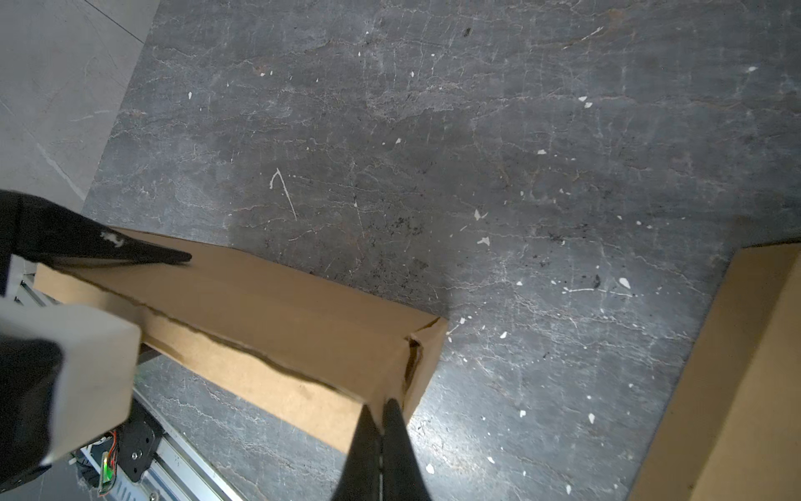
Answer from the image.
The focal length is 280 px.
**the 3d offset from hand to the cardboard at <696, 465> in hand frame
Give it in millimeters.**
right by 196 mm; down by 101 mm; forward by 36 mm

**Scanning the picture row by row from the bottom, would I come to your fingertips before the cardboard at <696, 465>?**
no

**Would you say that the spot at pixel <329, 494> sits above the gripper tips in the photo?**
no

